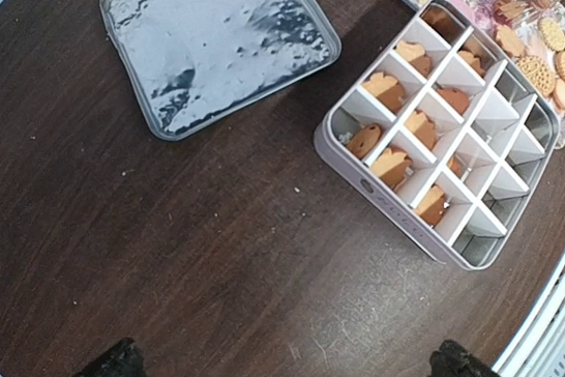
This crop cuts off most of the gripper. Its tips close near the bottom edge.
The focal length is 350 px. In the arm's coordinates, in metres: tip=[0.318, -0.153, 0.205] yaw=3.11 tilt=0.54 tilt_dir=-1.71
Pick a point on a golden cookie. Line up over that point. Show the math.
Golden cookie: pixel (534, 67)
Going straight down, the gripper lands at: (272, 273)
Error right in the picture ≈ 0.276 m
Error up in the picture ≈ 0.201 m
Picture right, in the arm's axes = (cos(yaw), sin(yaw)) = (cos(3.11), sin(3.11)) = (-1.000, 0.032)
Picture up, in the arm's axes = (-sin(yaw), cos(yaw)) = (-0.032, -1.000)
Move = error right × picture right + error up × picture up = 0.276 × (-1.000, 0.032) + 0.201 × (-0.032, -1.000) = (-0.282, -0.192) m
Target = tip + move = (0.318, -0.153) + (-0.282, -0.192) = (0.036, -0.345) m
Distance to move = √((-0.282)² + (-0.192)²) = 0.341 m
Already lined up (within 0.02 m)? 0.341 ≥ 0.02, so no
